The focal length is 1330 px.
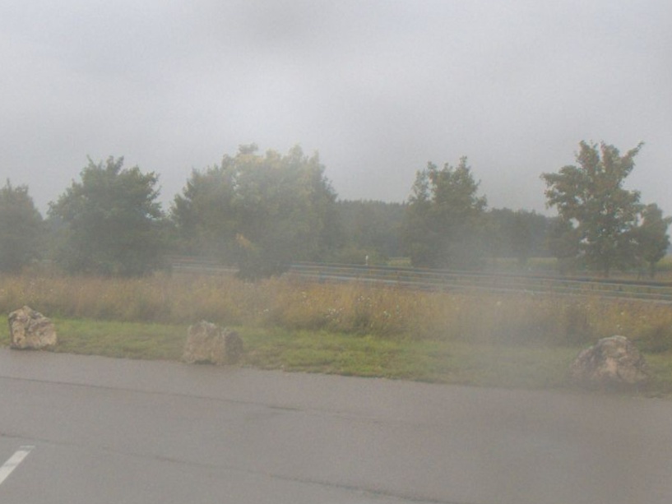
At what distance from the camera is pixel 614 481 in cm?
1017

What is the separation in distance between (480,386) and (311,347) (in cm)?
436

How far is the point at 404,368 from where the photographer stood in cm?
1791

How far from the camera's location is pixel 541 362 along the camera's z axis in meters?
17.7

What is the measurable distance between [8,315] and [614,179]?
45696 millimetres

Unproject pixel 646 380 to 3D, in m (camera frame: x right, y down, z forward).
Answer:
(3.61, 1.43, 15.90)

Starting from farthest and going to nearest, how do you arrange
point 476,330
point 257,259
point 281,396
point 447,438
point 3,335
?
1. point 257,259
2. point 3,335
3. point 476,330
4. point 281,396
5. point 447,438

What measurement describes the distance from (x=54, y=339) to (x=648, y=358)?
1012cm

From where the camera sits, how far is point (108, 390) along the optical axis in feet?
53.6

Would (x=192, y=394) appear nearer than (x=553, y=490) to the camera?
No

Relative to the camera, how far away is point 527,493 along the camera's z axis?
31.5 feet

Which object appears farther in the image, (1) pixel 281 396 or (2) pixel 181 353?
(2) pixel 181 353

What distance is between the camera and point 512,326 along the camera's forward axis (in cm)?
1994

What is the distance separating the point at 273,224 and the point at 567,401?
40577mm

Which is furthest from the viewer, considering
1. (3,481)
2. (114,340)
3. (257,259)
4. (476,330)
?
(257,259)

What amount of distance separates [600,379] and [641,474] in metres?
5.68

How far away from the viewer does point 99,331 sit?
23633 mm

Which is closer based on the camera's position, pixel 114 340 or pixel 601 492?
pixel 601 492

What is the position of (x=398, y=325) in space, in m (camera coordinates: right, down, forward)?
(0.98, 1.12, 21.42)

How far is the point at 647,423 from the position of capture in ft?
43.1

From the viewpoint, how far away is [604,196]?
217ft

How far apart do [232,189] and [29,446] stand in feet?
147

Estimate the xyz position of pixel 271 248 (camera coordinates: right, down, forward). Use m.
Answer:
(-2.71, -0.12, 55.63)
